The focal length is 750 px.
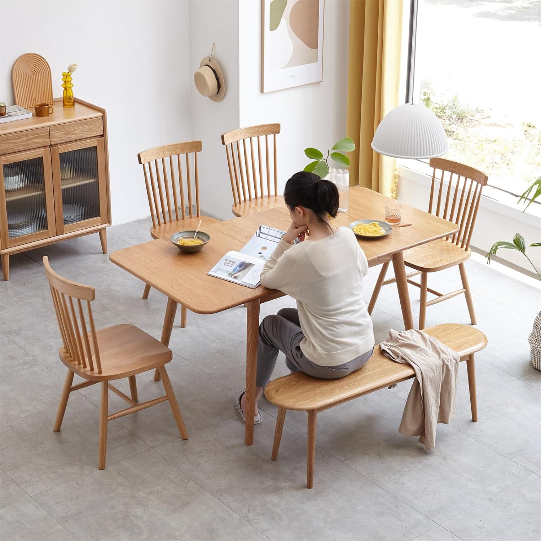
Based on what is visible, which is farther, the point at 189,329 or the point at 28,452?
the point at 189,329

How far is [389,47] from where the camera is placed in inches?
204

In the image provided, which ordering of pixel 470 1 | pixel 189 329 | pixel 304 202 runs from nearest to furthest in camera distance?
pixel 304 202
pixel 189 329
pixel 470 1

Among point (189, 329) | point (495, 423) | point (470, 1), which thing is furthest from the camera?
point (470, 1)

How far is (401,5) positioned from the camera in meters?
5.14

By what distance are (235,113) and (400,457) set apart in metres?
2.80

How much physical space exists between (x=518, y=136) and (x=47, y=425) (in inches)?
136

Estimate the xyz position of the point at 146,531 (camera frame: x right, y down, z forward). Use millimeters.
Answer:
(-459, 968, 2764)

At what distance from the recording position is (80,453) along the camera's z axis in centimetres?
317

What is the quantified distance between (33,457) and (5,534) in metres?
0.44

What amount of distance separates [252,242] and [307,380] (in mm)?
786

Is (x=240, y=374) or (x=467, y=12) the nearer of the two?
(x=240, y=374)

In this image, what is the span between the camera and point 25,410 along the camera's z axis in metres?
3.45

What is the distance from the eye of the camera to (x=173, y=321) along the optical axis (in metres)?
3.77

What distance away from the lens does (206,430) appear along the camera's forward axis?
334 centimetres

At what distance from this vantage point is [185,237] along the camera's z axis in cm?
348

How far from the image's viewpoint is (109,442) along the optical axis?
3.25 m

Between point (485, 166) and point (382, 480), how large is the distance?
287 cm

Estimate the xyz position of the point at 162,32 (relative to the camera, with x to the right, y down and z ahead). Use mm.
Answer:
(-757, -1669, 5227)

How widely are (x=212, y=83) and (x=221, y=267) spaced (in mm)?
2234

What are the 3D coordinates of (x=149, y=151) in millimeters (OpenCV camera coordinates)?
(-670, -658, 4121)

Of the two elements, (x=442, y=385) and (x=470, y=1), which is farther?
(x=470, y=1)

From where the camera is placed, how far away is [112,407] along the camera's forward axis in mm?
3486
